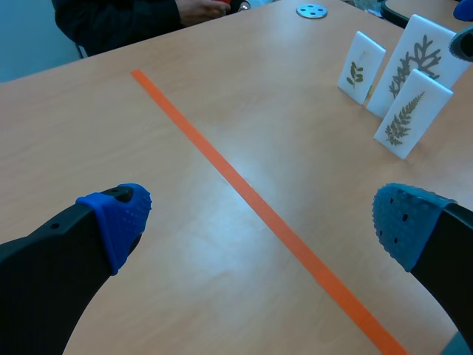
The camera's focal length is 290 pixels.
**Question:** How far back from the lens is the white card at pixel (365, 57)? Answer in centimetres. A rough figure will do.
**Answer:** 44

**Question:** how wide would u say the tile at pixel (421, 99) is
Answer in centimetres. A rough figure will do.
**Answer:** 5

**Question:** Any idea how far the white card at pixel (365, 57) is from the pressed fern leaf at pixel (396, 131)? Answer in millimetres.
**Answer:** 133

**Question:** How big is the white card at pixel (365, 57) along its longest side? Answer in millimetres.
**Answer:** 88

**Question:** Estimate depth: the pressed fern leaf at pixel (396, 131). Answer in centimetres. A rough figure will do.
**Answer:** 39

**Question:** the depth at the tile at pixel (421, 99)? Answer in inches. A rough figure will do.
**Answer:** 14

